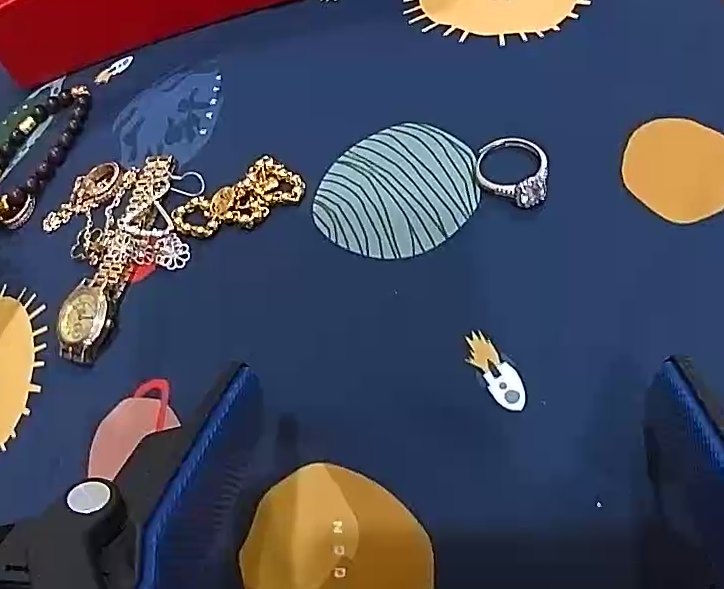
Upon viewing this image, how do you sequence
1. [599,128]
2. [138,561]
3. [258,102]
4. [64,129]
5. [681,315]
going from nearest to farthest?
1. [138,561]
2. [681,315]
3. [599,128]
4. [258,102]
5. [64,129]

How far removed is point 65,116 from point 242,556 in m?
0.210

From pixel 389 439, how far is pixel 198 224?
9.5 centimetres

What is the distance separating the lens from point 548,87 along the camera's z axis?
17.6 centimetres

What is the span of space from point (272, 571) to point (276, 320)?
0.066 m

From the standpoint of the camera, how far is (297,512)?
0.458 feet

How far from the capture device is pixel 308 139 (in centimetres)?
19.6

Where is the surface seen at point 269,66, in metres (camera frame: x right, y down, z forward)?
(-0.037, -0.084, 0.220)

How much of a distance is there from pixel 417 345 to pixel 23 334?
140 mm

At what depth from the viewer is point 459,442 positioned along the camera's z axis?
0.136m

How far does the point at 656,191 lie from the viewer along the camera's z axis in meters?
0.149

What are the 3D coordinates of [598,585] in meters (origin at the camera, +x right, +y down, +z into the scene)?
(0.046, 0.062, 0.111)

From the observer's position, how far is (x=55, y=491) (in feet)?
0.531

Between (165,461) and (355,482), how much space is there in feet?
0.188

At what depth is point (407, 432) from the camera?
0.462ft

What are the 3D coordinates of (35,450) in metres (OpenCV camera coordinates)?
(-0.103, 0.051, 0.171)

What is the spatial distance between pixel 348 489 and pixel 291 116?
125mm

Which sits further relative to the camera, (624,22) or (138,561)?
(624,22)

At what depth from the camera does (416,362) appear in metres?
0.148

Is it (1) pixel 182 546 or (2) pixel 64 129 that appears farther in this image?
(2) pixel 64 129

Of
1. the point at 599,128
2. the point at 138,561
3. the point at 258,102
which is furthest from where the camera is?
the point at 258,102

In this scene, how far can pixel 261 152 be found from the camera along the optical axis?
0.200 m

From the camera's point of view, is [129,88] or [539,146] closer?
[539,146]
